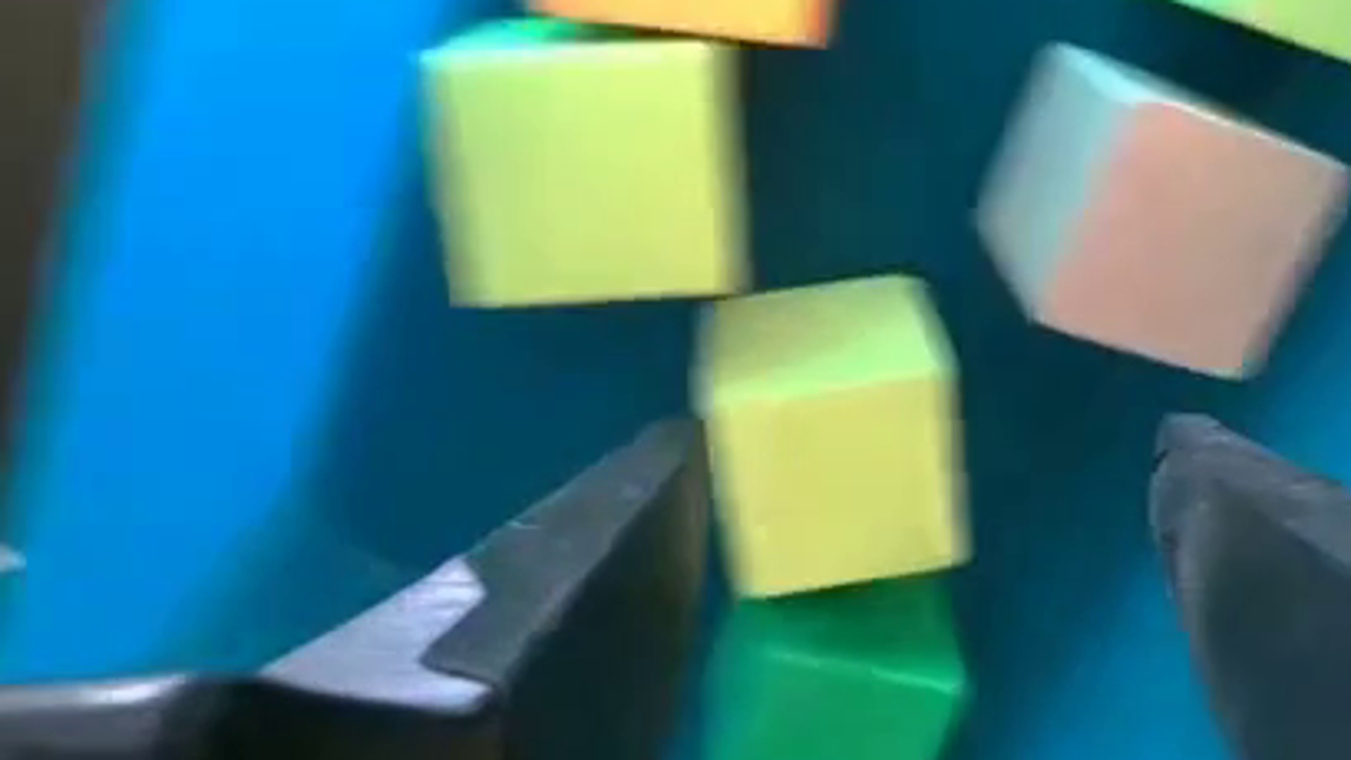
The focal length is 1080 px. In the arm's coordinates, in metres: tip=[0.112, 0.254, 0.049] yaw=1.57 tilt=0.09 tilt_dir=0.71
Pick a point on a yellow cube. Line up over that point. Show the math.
Yellow cube: pixel (824, 368)
Spot straight below the gripper: (930, 421)
Offset right in the picture: about -0.011 m
Offset up in the picture: about 0.004 m
Picture right, in the arm's axes = (cos(yaw), sin(yaw)) = (cos(1.57), sin(1.57)) = (0.001, 1.000)
Picture up, in the arm's axes = (-sin(yaw), cos(yaw)) = (-1.000, 0.001)
Move = offset right * picture right + offset up * picture up = -0.011 * (0.001, 1.000) + 0.004 * (-1.000, 0.001) = (-0.004, -0.011) m
Goal = tip + move = (0.112, 0.254) + (-0.004, -0.011) = (0.108, 0.243) m
Distance to move = sqrt((-0.004)^2 + (-0.011)^2) = 0.012 m
Lined up before moving (within 0.02 m)? 0.012 < 0.02, so yes
